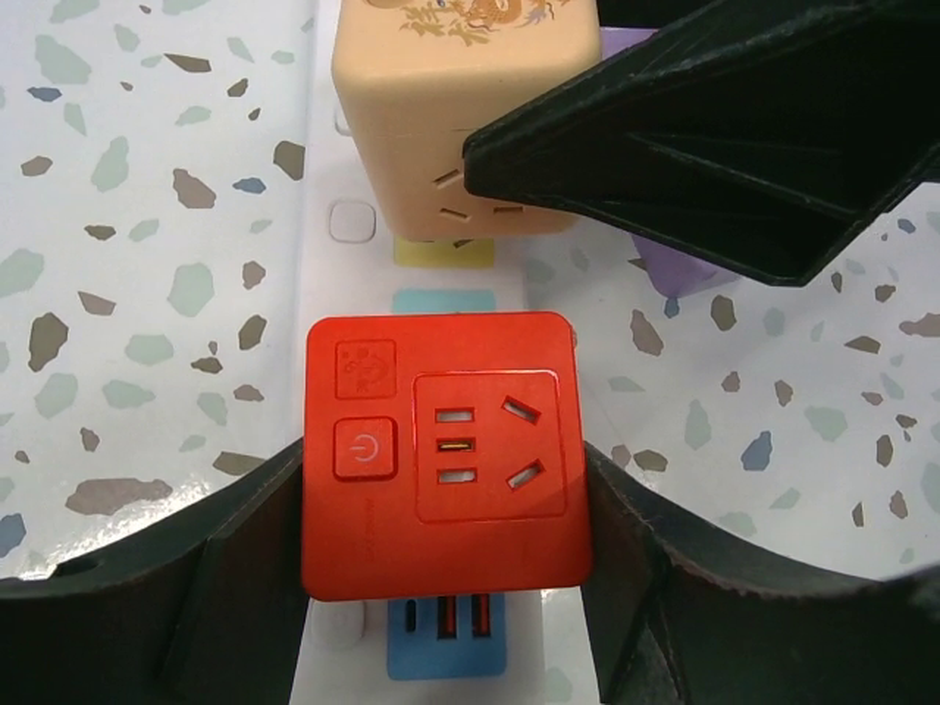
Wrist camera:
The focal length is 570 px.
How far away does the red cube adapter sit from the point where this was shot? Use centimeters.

11.7cm

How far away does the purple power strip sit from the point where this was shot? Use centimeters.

23.5cm

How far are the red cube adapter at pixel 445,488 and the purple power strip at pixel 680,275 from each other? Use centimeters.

16.0cm

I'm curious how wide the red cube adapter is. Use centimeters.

5.7cm

